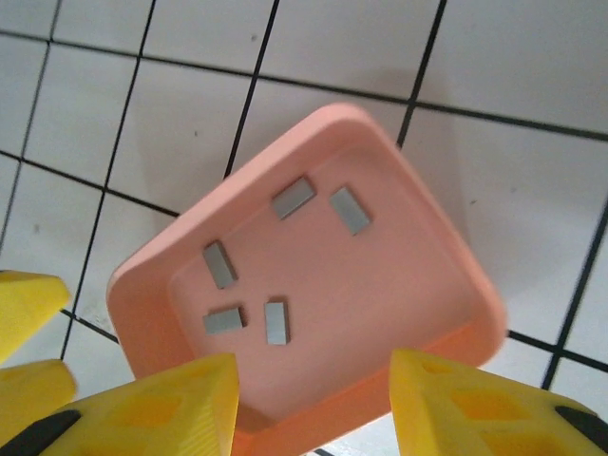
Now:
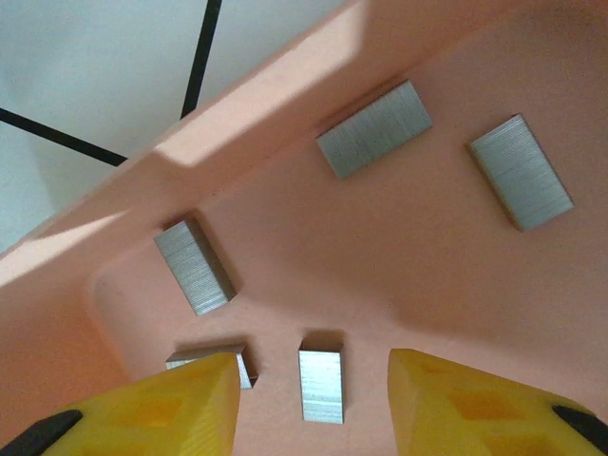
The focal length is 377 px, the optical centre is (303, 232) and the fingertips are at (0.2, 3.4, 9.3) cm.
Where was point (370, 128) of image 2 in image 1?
[290, 197]
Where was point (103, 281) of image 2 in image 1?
[176, 278]
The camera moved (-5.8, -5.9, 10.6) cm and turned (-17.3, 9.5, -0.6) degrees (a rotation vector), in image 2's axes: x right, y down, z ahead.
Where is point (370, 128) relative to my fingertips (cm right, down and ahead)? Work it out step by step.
In image 1: (290, 197)
Lens distortion: small
Corrected for the turn = (290, 197) rotated by (17.3, -9.5, 0.6) degrees = (223, 72)
Disparity in x = 223 − 370 = -147 px
Pixels from centre = 223 − 303 = -80 px
Depth = (focal length × move right − pixels from centre × move ahead) ÷ disparity = (377 × (-5.8) − (-80) × 10.6) ÷ (-147) = (-2186.6 − (-848)) ÷ (-147) = -1338.6 ÷ (-147) = 9.1 cm
Right of the camera = (x − centre x) × depth ÷ focal length = (370 − 303) × 9.1 ÷ 377 = 1.6 cm
Down from the camera = (y − centre y) × depth ÷ focal length = (128 − 232) × 9.1 ÷ 377 = -2.5 cm
From the fingertips = (right, down, depth) − fingertips = (1.6, -2.5, 9.1) − (0.2, 3.4, 9.3) = (1.4, -5.9, -0.2) cm
Between the fingers? no
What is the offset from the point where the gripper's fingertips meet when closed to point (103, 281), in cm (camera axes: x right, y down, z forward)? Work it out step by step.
In image 1: (176, 278)
Lens distortion: small
Corrected for the turn = (176, 278) rotated by (17.3, -9.5, 0.6) degrees = (100, 160)
Disparity in y = 160 − 281 = -121 px
Pixels from centre = 160 − 232 = -72 px
Depth = (focal length × move down − pixels from centre × move ahead) ÷ disparity = (377 × (-5.9) − (-72) × 10.6) ÷ (-121) = (-2224.3 − (-763.2)) ÷ (-121) = -1461.1 ÷ (-121) = 12.1 cm
Right of the camera = (x − centre x) × depth ÷ focal length = (103 − 303) × 12.1 ÷ 377 = -6.4 cm
Down from the camera = (y − centre y) × depth ÷ focal length = (281 − 232) × 12.1 ÷ 377 = 1.6 cm
From the fingertips = (right, down, depth) − fingertips = (-6.4, 1.6, 12.1) − (0.2, 3.4, 9.3) = (-6.6, -1.8, 2.8) cm
Between the fingers? no
